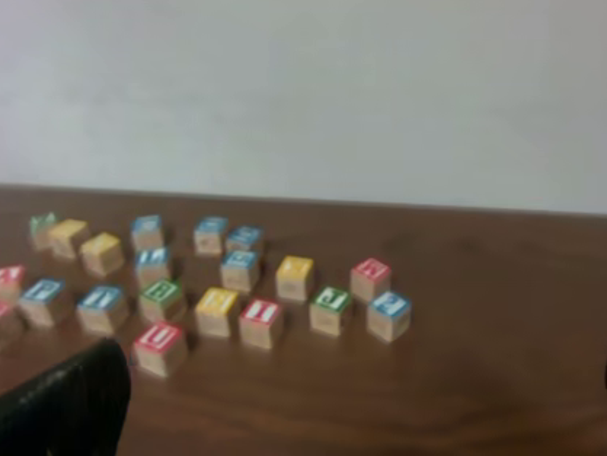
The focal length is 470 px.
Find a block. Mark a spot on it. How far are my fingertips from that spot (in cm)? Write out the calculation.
Where the fingertips would meet: at (356, 379), depth ≈ 9.5 cm
Block: at (160, 347), depth ≈ 38.7 cm
Ahead = object depth - fingertip depth = 38.7 - 9.5 = 29.2 cm
Right of the fingertips ≈ -16.2 cm
Down from the fingertips ≈ 8.2 cm
Total distance = √(ahead² + right² + down²) = √(29.2² + (-16.2)² + 8.2²) = 34.4 cm
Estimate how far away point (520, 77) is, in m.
0.541
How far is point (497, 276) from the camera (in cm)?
51.5
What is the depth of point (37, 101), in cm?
61.6
